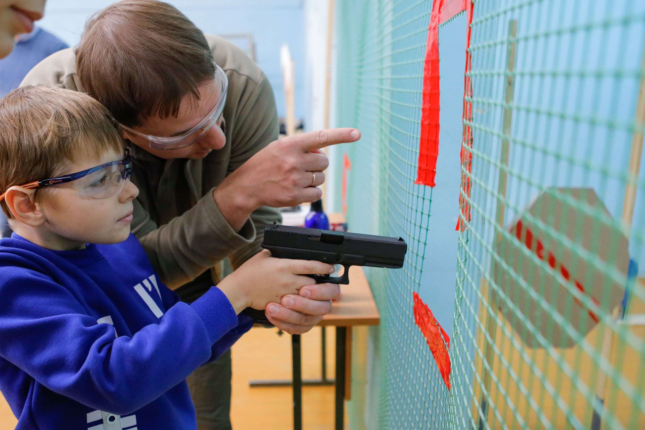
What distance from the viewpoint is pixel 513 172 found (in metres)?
0.44

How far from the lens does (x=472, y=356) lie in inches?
23.3

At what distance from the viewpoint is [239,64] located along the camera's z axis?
112cm

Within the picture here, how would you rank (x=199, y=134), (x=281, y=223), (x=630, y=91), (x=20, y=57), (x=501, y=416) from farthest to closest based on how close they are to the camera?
(x=20, y=57), (x=281, y=223), (x=199, y=134), (x=501, y=416), (x=630, y=91)

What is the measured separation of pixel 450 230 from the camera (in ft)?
3.24

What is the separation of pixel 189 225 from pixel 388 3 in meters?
0.57

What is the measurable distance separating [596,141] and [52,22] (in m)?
10.1

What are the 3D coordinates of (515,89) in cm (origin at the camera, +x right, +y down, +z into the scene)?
(16, -10, 48)

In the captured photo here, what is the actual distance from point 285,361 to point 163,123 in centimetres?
187

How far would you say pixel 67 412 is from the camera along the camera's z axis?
701 mm

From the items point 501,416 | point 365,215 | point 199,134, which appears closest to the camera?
point 501,416

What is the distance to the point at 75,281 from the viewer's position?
28.5 inches

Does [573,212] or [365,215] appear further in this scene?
[365,215]

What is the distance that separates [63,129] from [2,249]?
0.54ft

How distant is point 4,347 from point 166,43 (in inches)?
18.3

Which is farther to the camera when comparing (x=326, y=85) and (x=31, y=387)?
(x=326, y=85)

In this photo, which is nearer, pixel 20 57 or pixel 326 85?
pixel 20 57

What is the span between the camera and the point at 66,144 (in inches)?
27.0

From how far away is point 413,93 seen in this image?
87 centimetres

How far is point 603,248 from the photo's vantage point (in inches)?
16.3

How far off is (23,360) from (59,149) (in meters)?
0.25

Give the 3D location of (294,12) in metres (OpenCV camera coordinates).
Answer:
(-0.45, -3.14, 8.99)

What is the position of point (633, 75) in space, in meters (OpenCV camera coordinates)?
(0.15, -0.07, 0.28)
